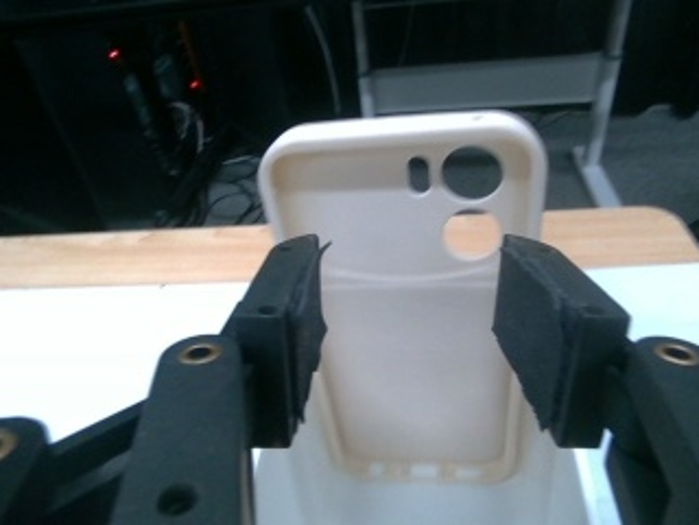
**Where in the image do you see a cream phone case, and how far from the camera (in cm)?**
x=409, y=272, 16.4cm

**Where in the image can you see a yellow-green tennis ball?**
I can't see the yellow-green tennis ball here.

